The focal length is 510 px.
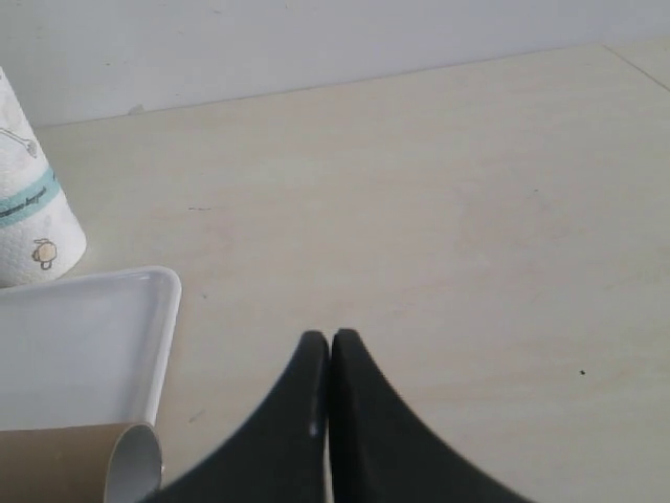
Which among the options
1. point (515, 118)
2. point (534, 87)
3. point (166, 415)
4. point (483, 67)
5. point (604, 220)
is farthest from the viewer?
point (483, 67)

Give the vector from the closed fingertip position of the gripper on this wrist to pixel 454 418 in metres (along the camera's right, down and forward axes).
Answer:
(0.065, 0.069, 0.158)

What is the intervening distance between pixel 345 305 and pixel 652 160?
0.975ft

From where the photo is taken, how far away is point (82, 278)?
1.314ft

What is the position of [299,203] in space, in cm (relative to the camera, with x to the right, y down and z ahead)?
(-3.0, -2.4, 45.7)

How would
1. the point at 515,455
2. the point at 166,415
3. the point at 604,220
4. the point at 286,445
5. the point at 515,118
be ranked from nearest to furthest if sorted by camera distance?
the point at 286,445, the point at 515,455, the point at 166,415, the point at 604,220, the point at 515,118

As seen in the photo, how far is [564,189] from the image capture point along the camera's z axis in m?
0.425

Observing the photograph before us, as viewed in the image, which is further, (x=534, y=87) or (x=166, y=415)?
(x=534, y=87)

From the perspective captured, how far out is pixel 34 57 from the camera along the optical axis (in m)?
0.609

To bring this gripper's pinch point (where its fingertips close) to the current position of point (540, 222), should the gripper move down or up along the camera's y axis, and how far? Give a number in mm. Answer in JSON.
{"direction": "up", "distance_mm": 38}

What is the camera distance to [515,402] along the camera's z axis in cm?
28.1

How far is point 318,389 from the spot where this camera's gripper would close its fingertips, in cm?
3.1

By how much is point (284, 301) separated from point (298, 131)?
0.260 metres

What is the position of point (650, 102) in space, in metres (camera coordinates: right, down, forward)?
(0.317, -0.128, 0.522)

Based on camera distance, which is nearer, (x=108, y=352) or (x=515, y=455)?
(x=515, y=455)

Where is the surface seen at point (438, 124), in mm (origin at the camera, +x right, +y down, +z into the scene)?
(109, -111, 542)

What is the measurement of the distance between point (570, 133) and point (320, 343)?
459mm

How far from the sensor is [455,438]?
0.269 m

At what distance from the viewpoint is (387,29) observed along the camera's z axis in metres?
0.620

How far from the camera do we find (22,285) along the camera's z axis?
1.334 ft

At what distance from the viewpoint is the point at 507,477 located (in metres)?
0.251

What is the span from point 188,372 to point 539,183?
313 millimetres

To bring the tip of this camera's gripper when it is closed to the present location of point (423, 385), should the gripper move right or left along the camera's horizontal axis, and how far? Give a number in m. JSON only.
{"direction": "right", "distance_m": 0.052}

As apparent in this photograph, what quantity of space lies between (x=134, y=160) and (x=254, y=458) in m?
0.546

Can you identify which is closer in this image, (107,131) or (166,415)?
(166,415)

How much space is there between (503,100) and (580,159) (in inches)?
5.52

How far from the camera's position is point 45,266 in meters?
0.407
